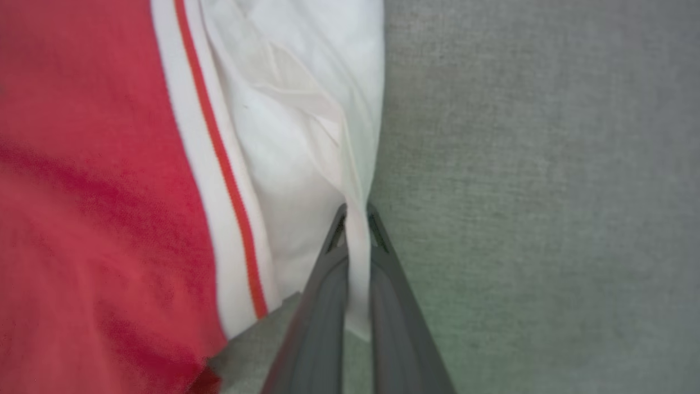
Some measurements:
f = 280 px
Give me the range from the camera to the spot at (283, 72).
Approx. 8.7 cm
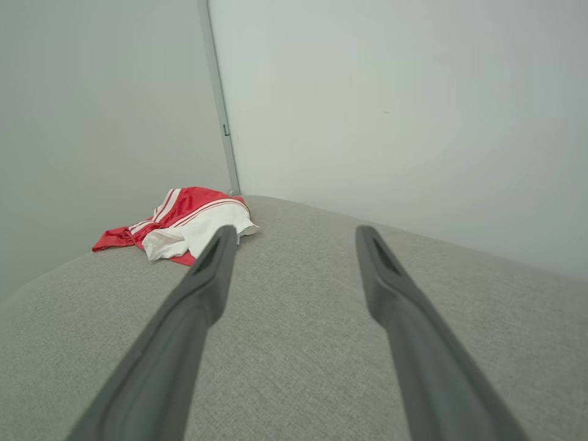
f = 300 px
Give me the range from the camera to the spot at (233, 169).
Approx. 100.9 cm
